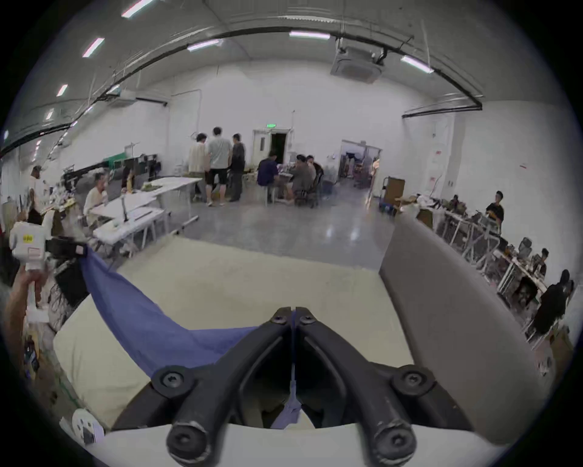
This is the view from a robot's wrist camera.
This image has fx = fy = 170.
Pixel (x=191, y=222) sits 279.0 cm from the camera.
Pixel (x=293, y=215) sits 376.6 cm from the camera.
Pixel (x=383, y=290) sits 105.9 cm from the camera.
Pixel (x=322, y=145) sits 615.2 cm from the camera.
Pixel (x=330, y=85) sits 500.1 cm from the camera.
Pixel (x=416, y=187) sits 634.1 cm from the camera.
